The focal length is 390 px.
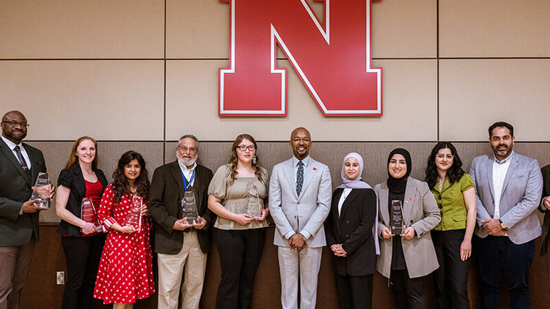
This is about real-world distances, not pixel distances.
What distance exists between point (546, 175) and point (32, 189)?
428cm

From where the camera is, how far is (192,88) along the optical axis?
3.94 m

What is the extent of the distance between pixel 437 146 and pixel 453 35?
123cm

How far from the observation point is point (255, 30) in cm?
388

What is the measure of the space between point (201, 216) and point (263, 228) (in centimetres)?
55

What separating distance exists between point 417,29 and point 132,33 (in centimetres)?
286

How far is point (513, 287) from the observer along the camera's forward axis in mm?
3172

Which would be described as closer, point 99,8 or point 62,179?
point 62,179

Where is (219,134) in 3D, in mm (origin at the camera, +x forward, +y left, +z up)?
(3882, 551, 200)

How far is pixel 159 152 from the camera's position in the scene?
3909 millimetres

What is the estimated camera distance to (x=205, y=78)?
12.9 ft

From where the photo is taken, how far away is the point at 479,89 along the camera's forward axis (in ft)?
12.3

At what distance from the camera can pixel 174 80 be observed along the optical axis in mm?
3950

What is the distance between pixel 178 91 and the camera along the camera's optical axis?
3.94m

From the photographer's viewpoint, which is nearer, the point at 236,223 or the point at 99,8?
the point at 236,223

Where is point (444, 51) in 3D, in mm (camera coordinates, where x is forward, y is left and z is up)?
(3779, -1675, 1017)

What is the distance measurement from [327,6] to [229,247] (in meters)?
2.49

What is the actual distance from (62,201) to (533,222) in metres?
3.97

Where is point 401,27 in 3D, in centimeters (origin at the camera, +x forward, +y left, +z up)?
(381, -126, 126)

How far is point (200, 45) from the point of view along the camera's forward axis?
12.9 feet

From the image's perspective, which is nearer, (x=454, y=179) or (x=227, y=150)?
(x=454, y=179)
